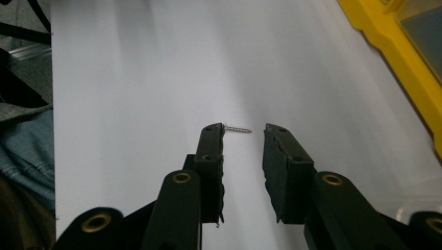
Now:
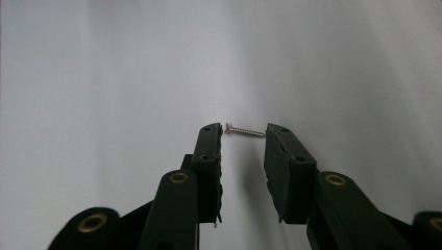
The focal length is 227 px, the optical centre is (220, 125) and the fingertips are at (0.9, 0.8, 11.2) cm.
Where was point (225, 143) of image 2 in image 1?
[226, 143]
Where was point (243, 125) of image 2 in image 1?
[236, 124]
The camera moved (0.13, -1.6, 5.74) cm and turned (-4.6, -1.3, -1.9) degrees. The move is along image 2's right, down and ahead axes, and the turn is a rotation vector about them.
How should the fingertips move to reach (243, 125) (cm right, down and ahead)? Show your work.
In image 1: (236, 124)
Lens distortion: small
Corrected for the turn = (236, 124) rotated by (4.6, 1.3, 1.9) degrees = (242, 106)
Shift in y = 106 − 125 = -19 px
Pixels from centre = 106 − 125 = -19 px
Depth = (focal length × move down − pixels from centre × move ahead) ÷ shift = (227 × (-1.6) − (-19) × 5.74) ÷ (-19) = (-363.2 − (-109.06)) ÷ (-19) = -254.14 ÷ (-19) = 13.4 cm
Right of the camera = (x − centre x) × depth ÷ focal length = (243 − 220) × 13.4 ÷ 227 = 1.4 cm
Down from the camera = (y − centre y) × depth ÷ focal length = (125 − 125) × 13.4 ÷ 227 = 0.0 cm
Offset = (right, down, depth) − fingertips = (1.4, 0.0, 13.4) − (0.9, 0.8, 11.2) = (0.5, -0.8, 2.2) cm
Is that point where the fingertips would close? no
